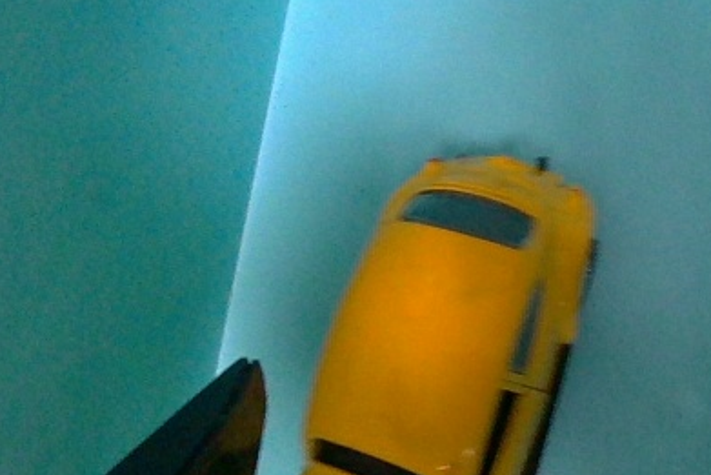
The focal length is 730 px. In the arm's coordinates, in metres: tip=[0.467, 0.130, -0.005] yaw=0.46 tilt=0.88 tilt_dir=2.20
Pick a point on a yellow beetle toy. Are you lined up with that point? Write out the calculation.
Yellow beetle toy: pixel (439, 410)
Going straight down, the gripper lands at: (524, 384)
Gap right in the image ≈ -0.014 m
Gap up in the image ≈ -0.004 m
Image right, in the arm's axes = (cos(yaw), sin(yaw)) = (cos(0.46), sin(0.46)) = (0.896, 0.444)
Image up, in the arm's axes = (-sin(yaw), cos(yaw)) = (-0.444, 0.896)
Move = gap right × image right + gap up × image up = -0.014 × (0.896, 0.444) + (-0.004) × (-0.444, 0.896) = (-0.011, -0.010) m
Target = tip + move = (0.467, 0.130) + (-0.011, -0.010) = (0.456, 0.120) m
Length of the move = √((-0.011)² + (-0.010)²) = 0.015 m
Lined up (within 0.02 m)? 0.015 < 0.02, so yes
